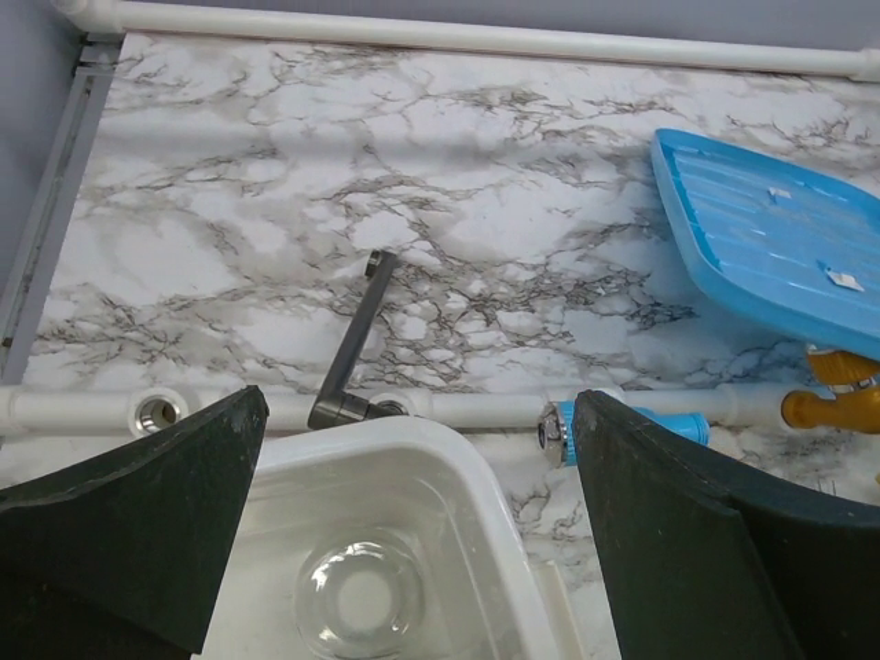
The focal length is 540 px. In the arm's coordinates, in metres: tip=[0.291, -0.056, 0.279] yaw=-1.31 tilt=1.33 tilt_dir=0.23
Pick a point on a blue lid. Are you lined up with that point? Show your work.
Blue lid: at (777, 239)
Going straight down, the gripper lands at: (400, 503)
Error right in the picture ≈ 0.274 m
Error up in the picture ≈ 0.191 m
Picture right, in the arm's axes = (cos(yaw), sin(yaw)) = (cos(-1.31), sin(-1.31)) = (0.258, -0.966)
Picture up, in the arm's axes = (-sin(yaw), cos(yaw)) = (0.966, 0.258)
Move = error right × picture right + error up × picture up = 0.274 × (0.258, -0.966) + 0.191 × (0.966, 0.258) = (0.255, -0.215) m
New position = tip + move = (0.291, -0.056) + (0.255, -0.215) = (0.546, -0.271) m
Length of the move = √(0.255² + (-0.215)²) = 0.334 m
Lined up (within 0.02 m)? 0.334 ≥ 0.02, so no
